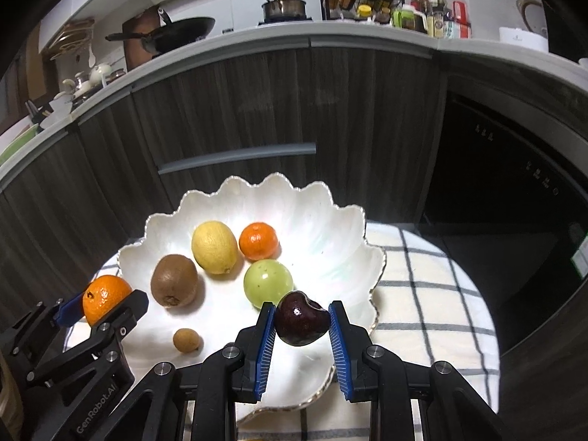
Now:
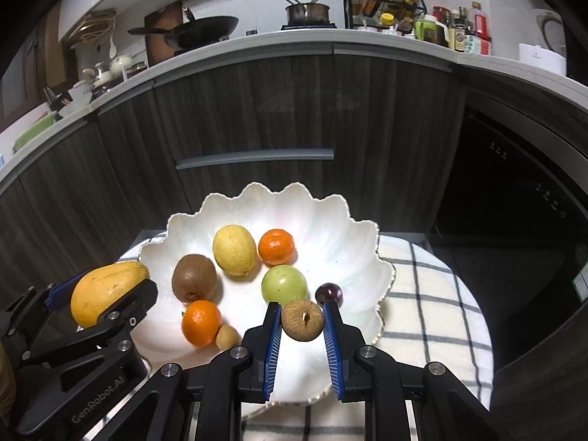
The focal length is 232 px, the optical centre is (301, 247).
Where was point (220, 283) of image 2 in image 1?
[202, 283]
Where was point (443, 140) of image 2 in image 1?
[426, 127]
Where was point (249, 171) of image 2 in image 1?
[230, 169]
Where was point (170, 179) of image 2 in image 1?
[153, 185]
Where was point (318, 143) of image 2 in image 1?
[299, 139]
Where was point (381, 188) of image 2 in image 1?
[366, 180]
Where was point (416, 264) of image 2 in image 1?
[408, 250]
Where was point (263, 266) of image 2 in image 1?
[245, 262]
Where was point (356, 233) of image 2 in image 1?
[341, 221]
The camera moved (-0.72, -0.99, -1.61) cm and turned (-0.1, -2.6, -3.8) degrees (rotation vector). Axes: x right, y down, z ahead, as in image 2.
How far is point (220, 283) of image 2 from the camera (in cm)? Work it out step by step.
Same point in image 1: (202, 283)
Lens distortion: too large to triangulate
Estimated depth ≈ 27.6 cm
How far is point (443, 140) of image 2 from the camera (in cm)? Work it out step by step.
Same point in image 1: (426, 127)
Lens distortion: too large to triangulate
Estimated depth ≈ 59.0 cm
